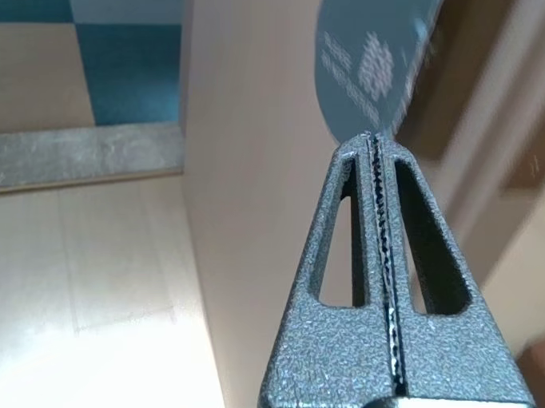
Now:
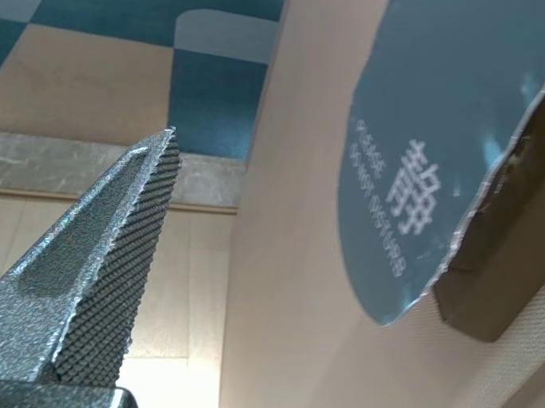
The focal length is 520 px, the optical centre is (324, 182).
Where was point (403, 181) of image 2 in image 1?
[367, 61]
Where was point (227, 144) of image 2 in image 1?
[156, 110]
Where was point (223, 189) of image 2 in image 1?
[163, 152]
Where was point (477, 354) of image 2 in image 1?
[430, 178]
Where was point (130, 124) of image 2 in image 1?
[53, 108]
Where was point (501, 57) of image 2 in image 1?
out of view
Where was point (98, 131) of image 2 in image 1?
[21, 120]
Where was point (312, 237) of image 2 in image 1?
[278, 157]
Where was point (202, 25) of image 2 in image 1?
out of view
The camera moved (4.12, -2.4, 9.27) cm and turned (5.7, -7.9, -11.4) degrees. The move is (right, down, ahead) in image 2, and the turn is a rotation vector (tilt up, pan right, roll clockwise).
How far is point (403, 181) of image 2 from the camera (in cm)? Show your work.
In image 1: (367, 61)
Lens distortion: small
With the camera's turn undone = (367, 61) rotated by (-5.7, 7.9, 11.4) degrees = (457, 130)
Disparity in x = 457 - 403 = 54 px
Pixels from centre = 457 - 324 = 133 px
Depth = (focal length * move right - pixels from centre * move ahead) / disparity = (520 * 4.12 - 133 * 9.27) / 54 = (2142.4 - 1232.91) / 54 = 909.49 / 54 = 16.8 cm
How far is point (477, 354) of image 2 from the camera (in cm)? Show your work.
In image 1: (430, 178)
Lens distortion: small
With the camera's turn undone = (430, 178) rotated by (-5.7, 7.9, 11.4) degrees = (501, 260)
Disparity in y = 260 - 354 = -94 px
Pixels from centre = 260 - 182 = 78 px
Depth = (focal length * move down - pixels from centre * move ahead) / disparity = (520 * (-2.4) - 78 * 9.27) / (-94) = (-1248 - 723.06) / (-94) = -1971.06 / (-94) = 21.0 cm
